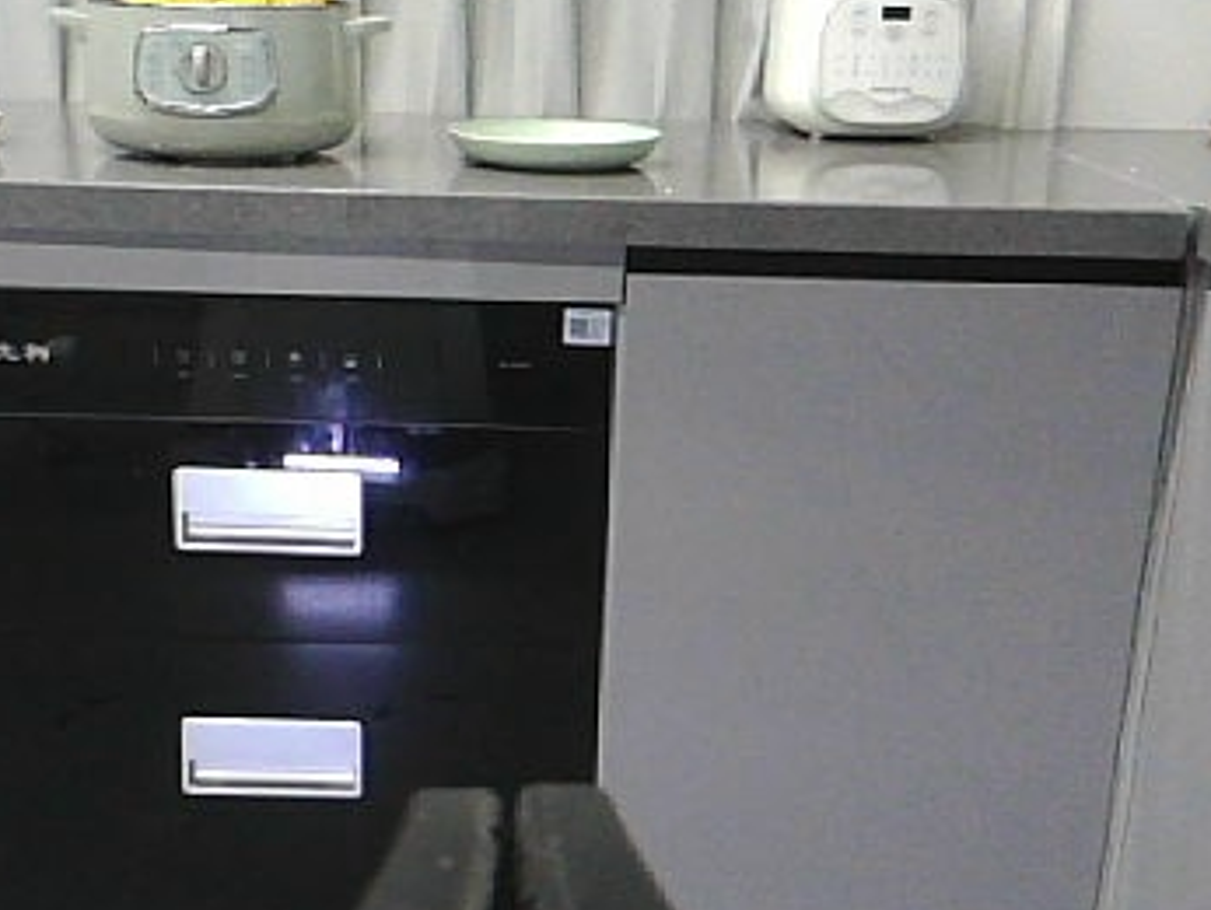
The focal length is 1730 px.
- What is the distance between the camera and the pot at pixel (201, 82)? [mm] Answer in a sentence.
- Relative to the camera, the pot at pixel (201, 82) sits at a depth of 1450 mm.
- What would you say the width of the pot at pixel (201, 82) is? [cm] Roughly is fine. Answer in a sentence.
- Side to side, the width of the pot at pixel (201, 82) is about 13 cm.
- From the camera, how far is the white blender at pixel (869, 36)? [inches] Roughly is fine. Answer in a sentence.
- Along the camera's viewing axis, the white blender at pixel (869, 36) is 69 in out.
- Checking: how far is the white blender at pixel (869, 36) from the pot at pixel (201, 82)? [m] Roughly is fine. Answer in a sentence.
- Going straight from the white blender at pixel (869, 36) to the pot at pixel (201, 82) covers 0.70 m.
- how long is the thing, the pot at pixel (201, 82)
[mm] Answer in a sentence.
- From one end to the other, the pot at pixel (201, 82) is roughly 235 mm.
